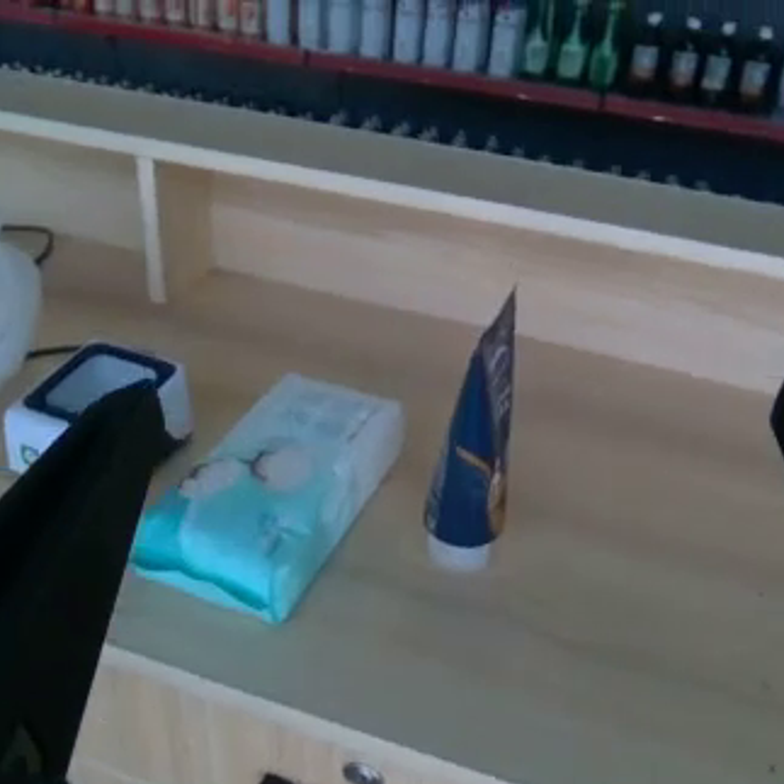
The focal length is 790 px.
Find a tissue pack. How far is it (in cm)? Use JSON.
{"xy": [241, 530], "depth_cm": 49.5}
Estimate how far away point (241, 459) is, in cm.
54.7
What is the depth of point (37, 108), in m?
0.78
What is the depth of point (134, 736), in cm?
52.9
